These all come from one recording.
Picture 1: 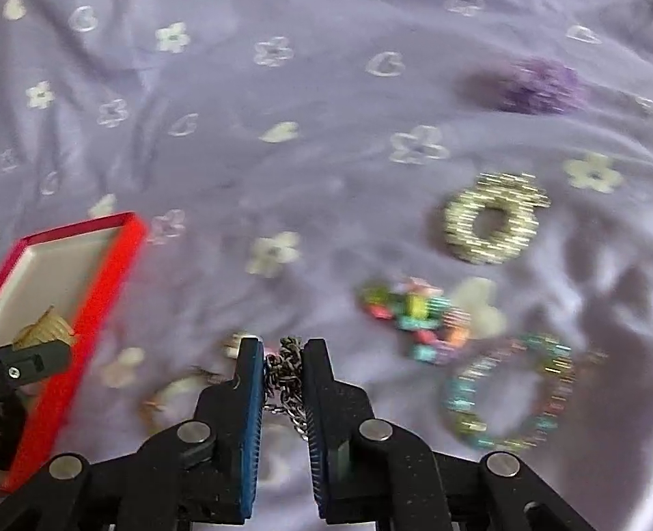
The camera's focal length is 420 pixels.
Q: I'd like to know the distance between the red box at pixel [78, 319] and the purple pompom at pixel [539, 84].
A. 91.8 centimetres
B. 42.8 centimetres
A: B. 42.8 centimetres
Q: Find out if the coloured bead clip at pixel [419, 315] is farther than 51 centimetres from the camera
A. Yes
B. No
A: B. No
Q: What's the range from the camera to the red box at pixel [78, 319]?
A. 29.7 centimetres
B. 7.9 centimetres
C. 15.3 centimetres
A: A. 29.7 centimetres
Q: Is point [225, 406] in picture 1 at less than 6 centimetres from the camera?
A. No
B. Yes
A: A. No
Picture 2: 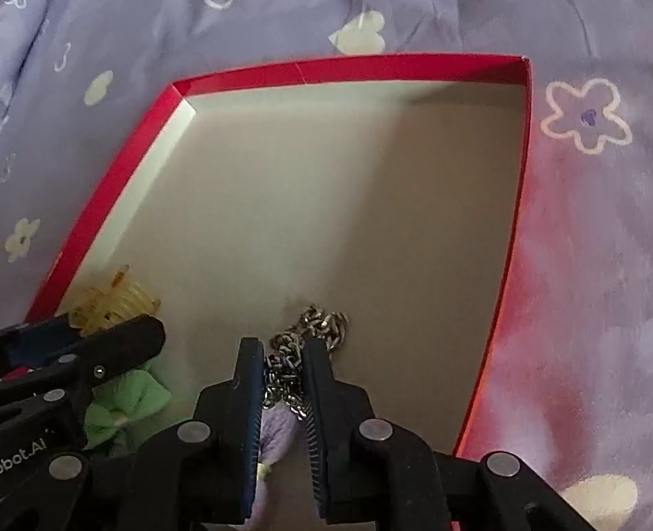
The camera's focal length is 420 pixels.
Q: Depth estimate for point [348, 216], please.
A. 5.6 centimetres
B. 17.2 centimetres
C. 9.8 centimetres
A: B. 17.2 centimetres
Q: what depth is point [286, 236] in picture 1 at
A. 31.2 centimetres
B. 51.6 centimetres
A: A. 31.2 centimetres
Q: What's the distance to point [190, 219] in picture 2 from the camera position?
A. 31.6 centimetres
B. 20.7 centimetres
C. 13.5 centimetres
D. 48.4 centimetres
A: B. 20.7 centimetres
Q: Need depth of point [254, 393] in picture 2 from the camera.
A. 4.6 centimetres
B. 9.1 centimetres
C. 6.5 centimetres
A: B. 9.1 centimetres
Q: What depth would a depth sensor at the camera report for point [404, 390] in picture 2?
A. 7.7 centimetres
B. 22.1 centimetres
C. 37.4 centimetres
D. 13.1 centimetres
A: D. 13.1 centimetres
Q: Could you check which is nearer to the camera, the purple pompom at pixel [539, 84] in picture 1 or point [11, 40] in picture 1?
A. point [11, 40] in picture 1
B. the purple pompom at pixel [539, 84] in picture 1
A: B. the purple pompom at pixel [539, 84] in picture 1
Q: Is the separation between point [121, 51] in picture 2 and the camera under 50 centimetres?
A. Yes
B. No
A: A. Yes
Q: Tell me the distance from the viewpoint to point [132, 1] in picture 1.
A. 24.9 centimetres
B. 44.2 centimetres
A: B. 44.2 centimetres
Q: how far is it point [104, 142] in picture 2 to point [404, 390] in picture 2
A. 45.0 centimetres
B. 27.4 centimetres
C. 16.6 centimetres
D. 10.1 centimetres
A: B. 27.4 centimetres
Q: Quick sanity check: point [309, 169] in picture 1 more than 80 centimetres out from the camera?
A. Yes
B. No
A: B. No
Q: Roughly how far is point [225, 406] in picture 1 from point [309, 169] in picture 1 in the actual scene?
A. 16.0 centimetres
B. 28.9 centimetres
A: B. 28.9 centimetres
